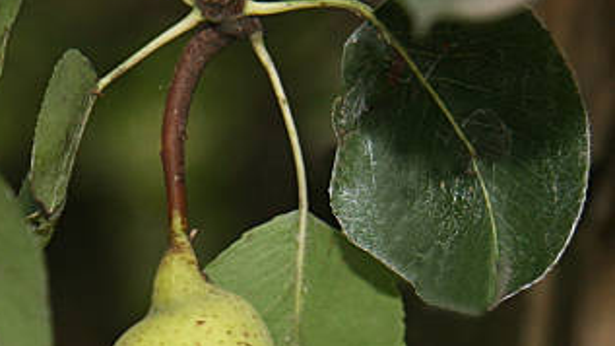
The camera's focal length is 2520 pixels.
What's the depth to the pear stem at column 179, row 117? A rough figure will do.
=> Depth: 17 inches.
